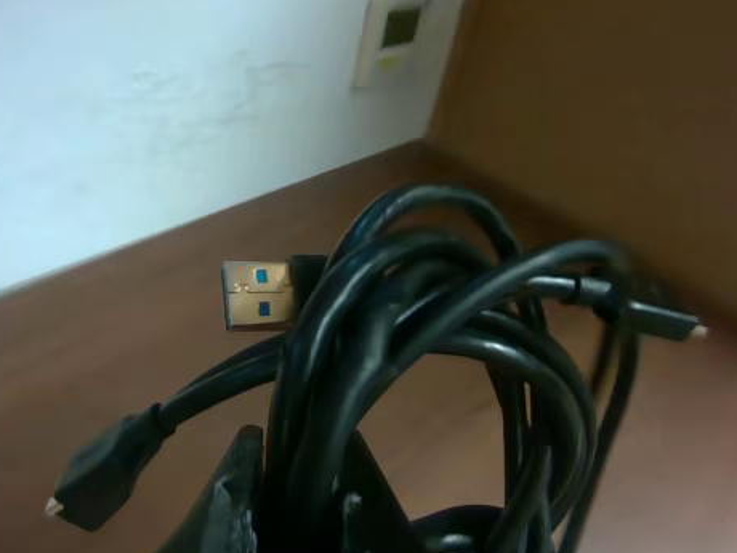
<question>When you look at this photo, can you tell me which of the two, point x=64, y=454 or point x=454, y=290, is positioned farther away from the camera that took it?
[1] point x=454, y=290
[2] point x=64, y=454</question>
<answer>[2] point x=64, y=454</answer>
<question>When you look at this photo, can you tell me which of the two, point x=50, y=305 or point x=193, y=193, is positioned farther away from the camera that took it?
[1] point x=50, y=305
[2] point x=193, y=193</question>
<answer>[2] point x=193, y=193</answer>
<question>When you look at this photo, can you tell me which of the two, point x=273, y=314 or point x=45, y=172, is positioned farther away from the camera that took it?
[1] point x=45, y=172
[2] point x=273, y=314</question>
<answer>[1] point x=45, y=172</answer>
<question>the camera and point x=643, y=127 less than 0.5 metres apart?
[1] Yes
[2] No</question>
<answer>[2] No</answer>
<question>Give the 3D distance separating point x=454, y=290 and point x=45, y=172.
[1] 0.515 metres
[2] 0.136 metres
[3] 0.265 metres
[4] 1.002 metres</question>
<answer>[1] 0.515 metres</answer>
